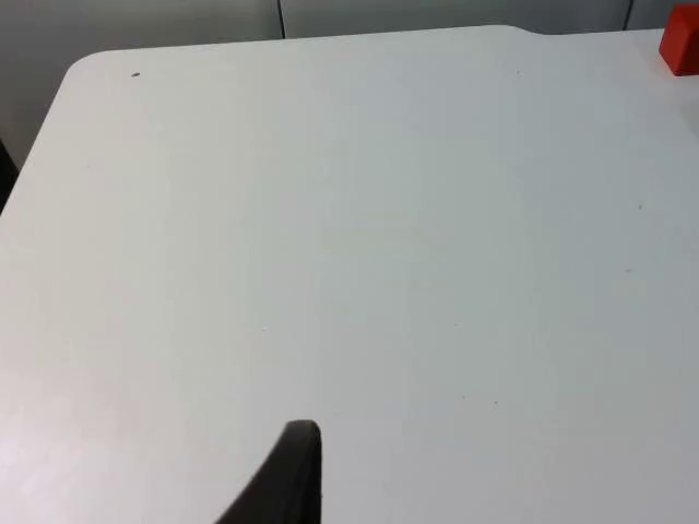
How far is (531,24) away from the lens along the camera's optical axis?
0.81m

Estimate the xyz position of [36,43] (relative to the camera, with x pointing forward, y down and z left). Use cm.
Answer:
(84.0, -28.8, 39.4)

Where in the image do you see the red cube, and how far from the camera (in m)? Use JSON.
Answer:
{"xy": [679, 48], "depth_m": 0.665}

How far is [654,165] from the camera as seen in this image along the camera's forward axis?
594mm

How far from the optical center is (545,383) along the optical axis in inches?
17.95

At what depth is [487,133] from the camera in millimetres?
638

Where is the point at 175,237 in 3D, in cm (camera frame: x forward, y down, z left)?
(57.1, -3.1, 15.2)

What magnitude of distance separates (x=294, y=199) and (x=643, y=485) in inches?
13.87

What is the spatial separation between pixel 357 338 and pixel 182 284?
152 mm

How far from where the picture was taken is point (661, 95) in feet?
2.16

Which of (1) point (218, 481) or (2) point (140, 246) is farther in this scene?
(2) point (140, 246)

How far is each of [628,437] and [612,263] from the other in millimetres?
149

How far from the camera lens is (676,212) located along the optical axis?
555mm

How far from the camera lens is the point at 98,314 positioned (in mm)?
520

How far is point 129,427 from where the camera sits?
0.45 m

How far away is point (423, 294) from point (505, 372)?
0.09 m

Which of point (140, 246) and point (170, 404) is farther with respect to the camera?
point (140, 246)
